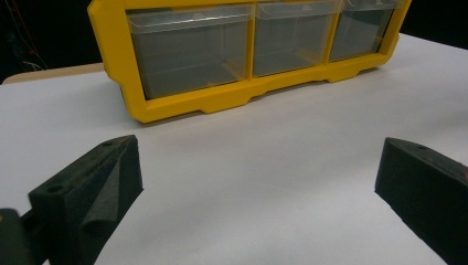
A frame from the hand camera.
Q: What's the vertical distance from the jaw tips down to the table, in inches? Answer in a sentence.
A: To bring its tips level with the table, the hand must descend 3 inches.
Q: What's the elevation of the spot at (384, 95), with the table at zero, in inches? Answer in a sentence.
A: The spot at (384, 95) is 0 inches above the table.
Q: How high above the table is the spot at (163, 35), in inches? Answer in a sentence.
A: Relative to the table, the height of the spot at (163, 35) is 3 inches.
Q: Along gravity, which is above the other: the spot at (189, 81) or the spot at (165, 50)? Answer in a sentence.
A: The one that's higher is the spot at (165, 50).
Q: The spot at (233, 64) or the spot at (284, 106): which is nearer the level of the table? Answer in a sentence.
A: The one that's lower is the spot at (284, 106).
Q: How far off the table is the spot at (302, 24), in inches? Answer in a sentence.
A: Measured up from the table, the spot at (302, 24) is at 3 inches.
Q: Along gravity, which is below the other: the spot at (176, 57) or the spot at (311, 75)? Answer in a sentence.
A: Of the spot at (176, 57) and the spot at (311, 75), the spot at (311, 75) is lower.
